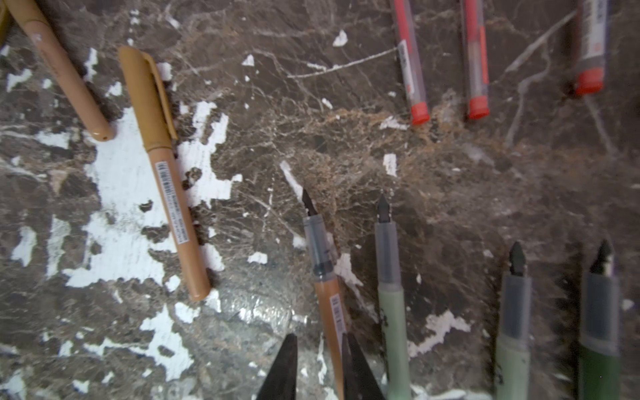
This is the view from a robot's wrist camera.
Q1. Say how far the point at (148, 380) is from the uncapped tan-brown pen located at (329, 305). Report lengths in m.
A1. 0.120 m

Q2. How much distance separates the camera from the point at (238, 99) in m?
A2. 0.128 m

Q3. what is distance of the uncapped tan-brown pen located at (329, 305) to the camera
Report lengths in m.
A3. 0.110 m

Q4. Range to the point at (477, 114) in m?
A4. 0.106 m

Q5. If I'm looking through this camera, how far away is the point at (419, 248) in m?
A5. 0.115 m

Q6. Give me the direct distance from the point at (419, 248) to the point at (178, 155). Report lengths in m.
A6. 0.144 m

